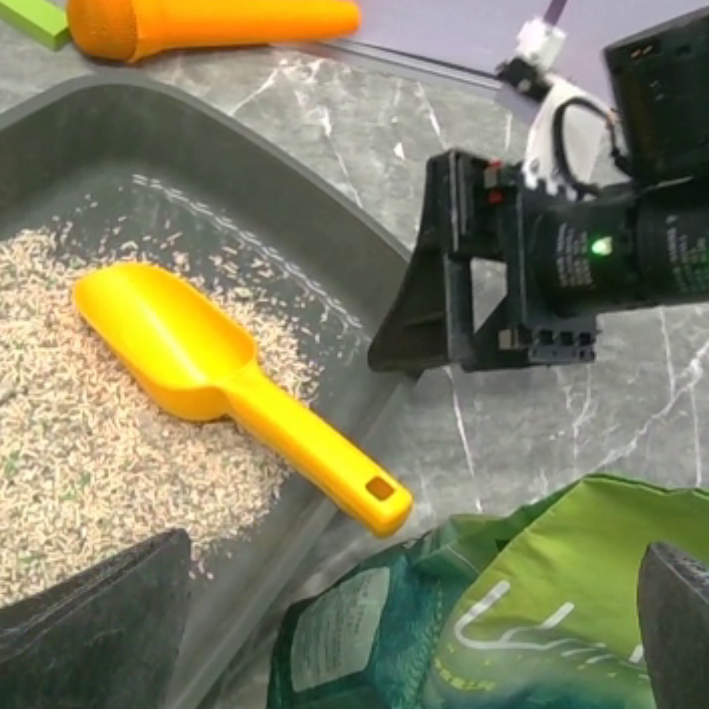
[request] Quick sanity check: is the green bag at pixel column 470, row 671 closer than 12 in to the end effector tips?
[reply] Yes
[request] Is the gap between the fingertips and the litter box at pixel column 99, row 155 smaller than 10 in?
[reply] No
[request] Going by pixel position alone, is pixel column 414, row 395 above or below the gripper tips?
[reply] Above
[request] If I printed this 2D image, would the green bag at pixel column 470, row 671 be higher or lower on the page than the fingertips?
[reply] Lower
